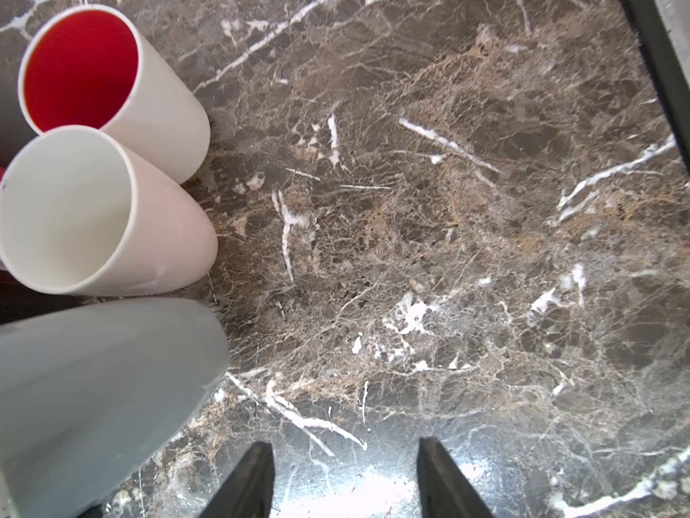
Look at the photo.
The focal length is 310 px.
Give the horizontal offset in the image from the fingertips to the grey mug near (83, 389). left: 4 inches
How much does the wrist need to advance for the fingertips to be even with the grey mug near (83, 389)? about 1 inch
